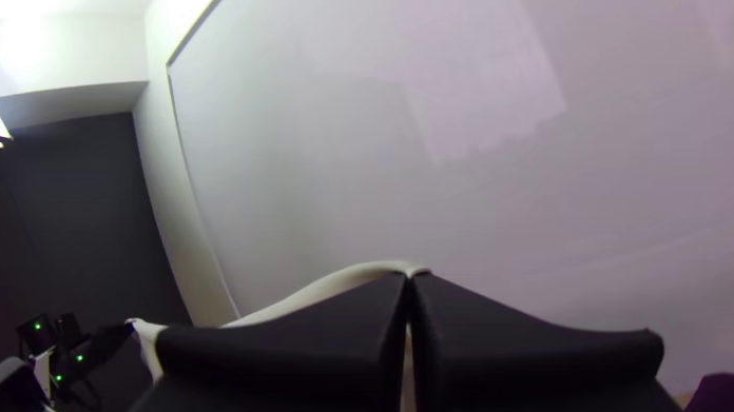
<question>Please report how much more distance separates the camera from the spot at pixel [113, 249] than from the spot at pixel [712, 100]. Answer in inches.</question>
<answer>by 43.3 in</answer>
<question>Estimate how far from the lens the spot at pixel [680, 292] is. Answer in inches.</question>
<answer>Close to 16.9 in.</answer>
<question>Relative to the spot at pixel [648, 46], how far back does the spot at pixel [601, 320] sit? Answer in inches.</question>
<answer>It's 5.3 in deeper.</answer>
<question>Please determine whether the spot at pixel [661, 37] is closer to the camera than the spot at pixel [470, 142].</question>
<answer>yes</answer>
